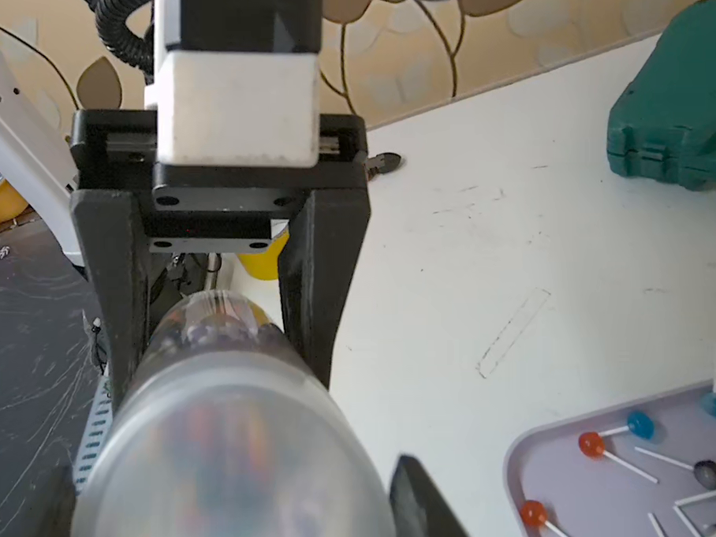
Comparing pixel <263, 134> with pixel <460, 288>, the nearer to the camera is pixel <263, 134>.
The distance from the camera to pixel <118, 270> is 14.2cm.
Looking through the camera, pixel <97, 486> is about 7.5cm away.
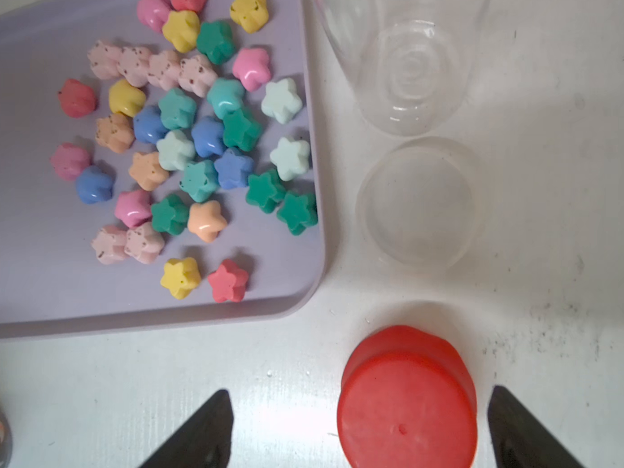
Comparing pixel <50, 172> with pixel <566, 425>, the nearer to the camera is pixel <566, 425>.
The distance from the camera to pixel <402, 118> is 17.1cm.
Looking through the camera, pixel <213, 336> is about 20.3cm away.
